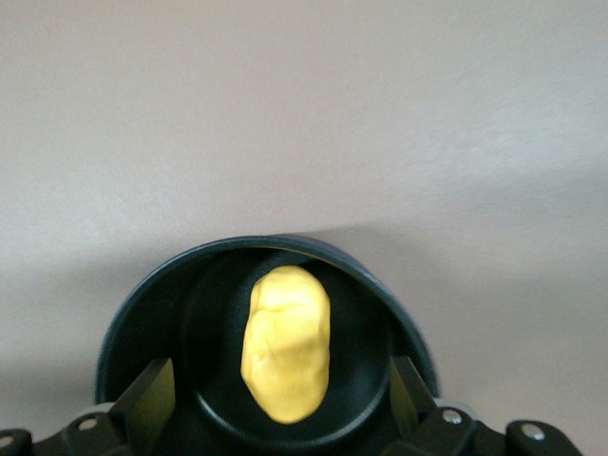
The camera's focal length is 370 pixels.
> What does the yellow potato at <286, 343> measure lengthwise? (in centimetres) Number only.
9.1
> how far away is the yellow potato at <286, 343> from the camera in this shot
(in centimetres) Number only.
20.5
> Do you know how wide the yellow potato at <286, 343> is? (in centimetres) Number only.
4.9
